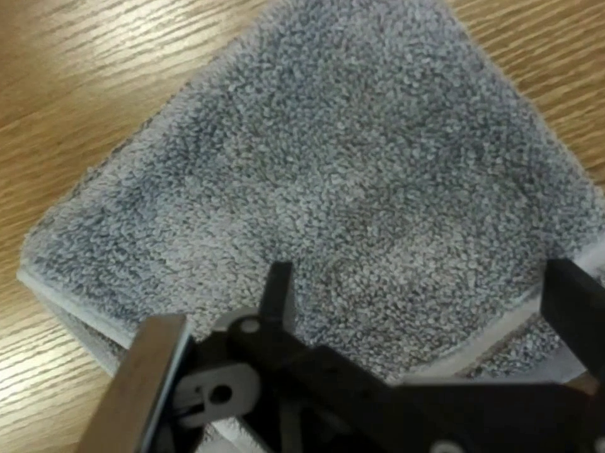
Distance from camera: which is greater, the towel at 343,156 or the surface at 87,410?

The surface at 87,410

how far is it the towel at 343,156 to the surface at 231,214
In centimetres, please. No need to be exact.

5 centimetres

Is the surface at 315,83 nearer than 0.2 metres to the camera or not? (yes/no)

Yes

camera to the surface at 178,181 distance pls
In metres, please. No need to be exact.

0.17 metres

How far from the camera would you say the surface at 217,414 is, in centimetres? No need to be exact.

12 centimetres

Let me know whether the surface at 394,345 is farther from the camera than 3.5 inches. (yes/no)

Yes

